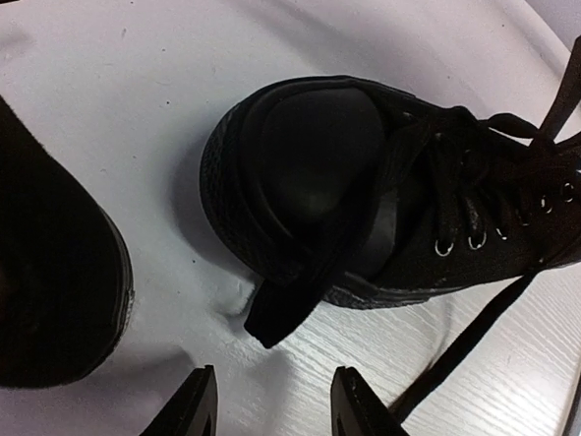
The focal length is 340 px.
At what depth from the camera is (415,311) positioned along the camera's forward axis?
0.137m

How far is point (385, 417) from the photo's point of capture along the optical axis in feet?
0.215

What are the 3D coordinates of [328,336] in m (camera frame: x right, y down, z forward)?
(0.015, 0.045, 0.122)

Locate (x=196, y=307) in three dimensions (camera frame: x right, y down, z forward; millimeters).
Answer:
(-32, 31, 110)

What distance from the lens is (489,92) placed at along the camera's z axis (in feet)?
0.680

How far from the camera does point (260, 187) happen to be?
0.268ft

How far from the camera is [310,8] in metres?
0.169

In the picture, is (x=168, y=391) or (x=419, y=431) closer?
(x=168, y=391)

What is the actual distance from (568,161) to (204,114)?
156 millimetres

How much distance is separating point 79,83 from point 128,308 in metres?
0.097

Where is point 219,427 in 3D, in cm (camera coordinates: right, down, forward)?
(-2.4, 7.4, 10.1)

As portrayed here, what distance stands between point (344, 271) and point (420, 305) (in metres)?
0.073

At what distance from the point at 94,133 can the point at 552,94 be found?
395 mm

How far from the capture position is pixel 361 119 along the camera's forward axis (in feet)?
0.320

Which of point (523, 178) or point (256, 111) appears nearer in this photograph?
point (256, 111)

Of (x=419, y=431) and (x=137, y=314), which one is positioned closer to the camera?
(x=137, y=314)

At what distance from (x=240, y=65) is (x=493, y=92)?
0.631 ft

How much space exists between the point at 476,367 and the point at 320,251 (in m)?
0.124

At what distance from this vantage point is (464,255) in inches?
3.90

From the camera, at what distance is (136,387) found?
9.6 cm

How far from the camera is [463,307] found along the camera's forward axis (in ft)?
0.482
